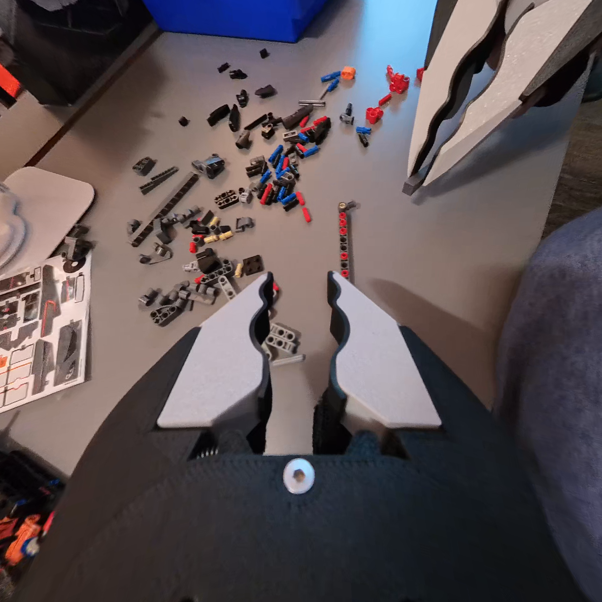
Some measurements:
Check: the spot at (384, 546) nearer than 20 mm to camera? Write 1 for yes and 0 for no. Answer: 0
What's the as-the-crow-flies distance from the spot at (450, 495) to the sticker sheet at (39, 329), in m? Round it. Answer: The distance is about 0.34 m.
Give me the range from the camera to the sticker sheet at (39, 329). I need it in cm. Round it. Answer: That's 24 cm.
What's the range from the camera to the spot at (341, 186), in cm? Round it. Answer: 24 cm or so.
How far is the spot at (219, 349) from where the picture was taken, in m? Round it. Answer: Somewhere near 0.08 m.
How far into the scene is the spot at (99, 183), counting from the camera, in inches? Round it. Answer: Its depth is about 12 in.
